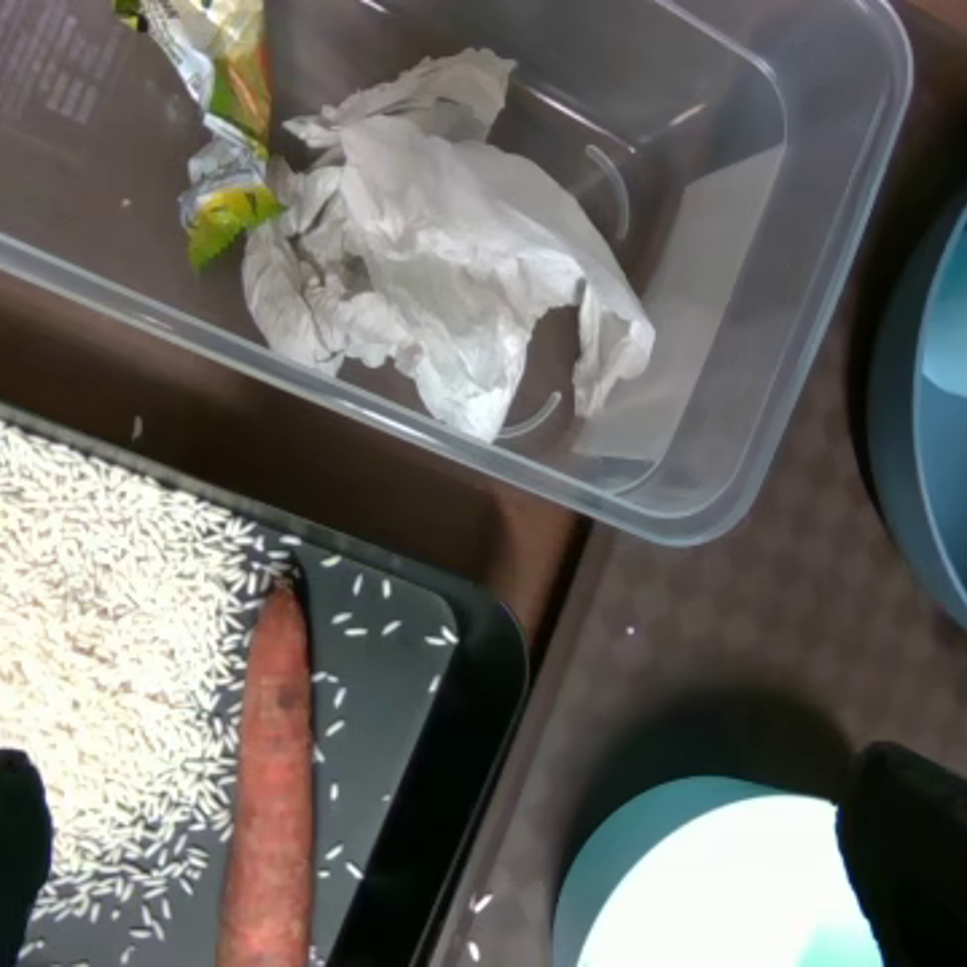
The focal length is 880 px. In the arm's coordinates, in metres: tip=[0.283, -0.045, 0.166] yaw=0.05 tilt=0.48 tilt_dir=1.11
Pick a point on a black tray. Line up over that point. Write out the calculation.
Black tray: pixel (415, 750)
Where the gripper would land: (291, 574)
Offset right in the image ~ 0.038 m
Offset up in the image ~ -0.057 m
Image right, in the arm's axes = (cos(yaw), sin(yaw)) = (cos(0.05), sin(0.05)) = (0.999, 0.050)
Image up, in the arm's axes = (-sin(yaw), cos(yaw)) = (-0.050, 0.999)
Move = offset right * image right + offset up * image up = 0.038 * (0.999, 0.050) + (-0.057) * (-0.050, 0.999) = (0.041, -0.055) m
New position = tip + move = (0.283, -0.045) + (0.041, -0.055) = (0.324, -0.100) m
Distance to move = sqrt(0.041**2 + (-0.055)**2) = 0.069 m
Lined up before moving (within 0.02 m)? 0.069 >= 0.02, so no
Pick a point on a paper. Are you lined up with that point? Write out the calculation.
Paper: pixel (433, 243)
Where the gripper would land: (291, 574)
Offset right in the image ~ 0.029 m
Offset up in the image ~ 0.089 m
Image right, in the arm's axes = (cos(yaw), sin(yaw)) = (cos(0.05), sin(0.05)) = (0.999, 0.050)
Image up, in the arm's axes = (-sin(yaw), cos(yaw)) = (-0.050, 0.999)
Move = offset right * image right + offset up * image up = 0.029 * (0.999, 0.050) + 0.089 * (-0.050, 0.999) = (0.025, 0.090) m
New position = tip + move = (0.283, -0.045) + (0.025, 0.090) = (0.308, 0.045) m
Distance to move = sqrt(0.025**2 + 0.090**2) = 0.093 m
Lined up (within 0.02 m)? 0.093 >= 0.02, so no
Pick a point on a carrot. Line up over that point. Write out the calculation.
Carrot: pixel (264, 911)
Where the gripper would land: (291, 574)
Offset right in the image ~ -0.010 m
Offset up in the image ~ -0.092 m
Image right, in the arm's axes = (cos(yaw), sin(yaw)) = (cos(0.05), sin(0.05)) = (0.999, 0.050)
Image up, in the arm's axes = (-sin(yaw), cos(yaw)) = (-0.050, 0.999)
Move = offset right * image right + offset up * image up = -0.010 * (0.999, 0.050) + (-0.092) * (-0.050, 0.999) = (-0.005, -0.092) m
New position = tip + move = (0.283, -0.045) + (-0.005, -0.092) = (0.278, -0.137) m
Distance to move = sqrt((-0.005)**2 + (-0.092)**2) = 0.092 m
Lined up before moving (within 0.02 m)? 0.092 >= 0.02, so no
